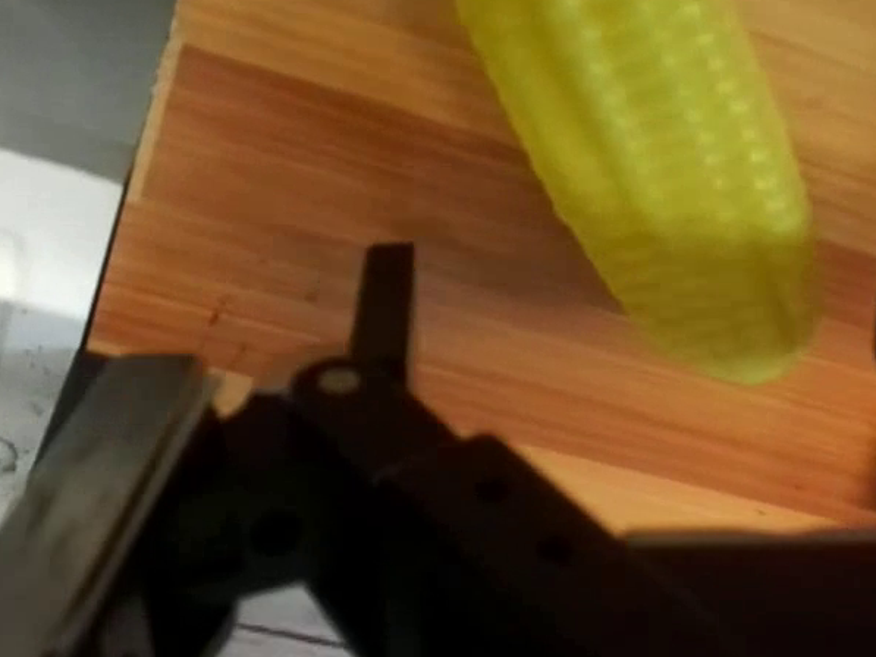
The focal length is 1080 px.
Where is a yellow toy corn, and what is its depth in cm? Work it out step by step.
Location: (611, 43)
Edges: (535, 168), (753, 57)
Apparent size = sqrt((753 - 535)**2 + (168 - 57)**2) = 245 px
Actual size ~ 3.2 cm
Distance = focal length * actual size / apparent size = 1080 * 3.2 / 245 = 14.1 cm
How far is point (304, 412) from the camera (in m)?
0.109
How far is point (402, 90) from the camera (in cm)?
16.5
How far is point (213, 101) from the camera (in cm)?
16.4
